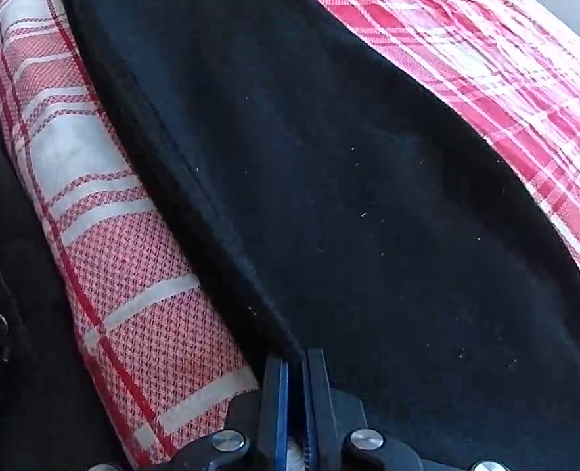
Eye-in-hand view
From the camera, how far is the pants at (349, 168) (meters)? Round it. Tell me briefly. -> In camera coordinates, the pants at (349, 168) has a depth of 0.17 m.
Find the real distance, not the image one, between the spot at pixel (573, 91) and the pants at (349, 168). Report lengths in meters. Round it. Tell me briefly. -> Between the spot at pixel (573, 91) and the pants at (349, 168), the distance is 0.48 m.
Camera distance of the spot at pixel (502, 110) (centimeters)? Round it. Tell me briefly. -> Measured from the camera, the spot at pixel (502, 110) is 27 cm away.
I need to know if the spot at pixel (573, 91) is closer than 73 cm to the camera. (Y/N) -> Y
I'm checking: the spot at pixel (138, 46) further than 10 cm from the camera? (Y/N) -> Y
